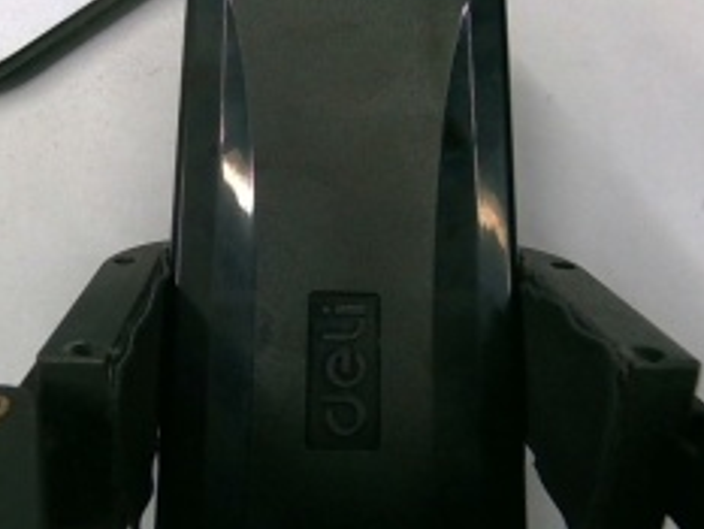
Relative to the camera, the black whiteboard eraser seen at [342, 228] sits at a depth of 3.1 in.
The range from the camera to point [394, 31] is 3.3 in.
Of point [669, 83] and point [206, 231], the one sitting further away is point [669, 83].
The z-distance from the camera to point [693, 13] is 5.3 in.
The range from the camera to point [258, 219] is 3.1 in.
Point [533, 31] lies at roughly 5.2 in from the camera.
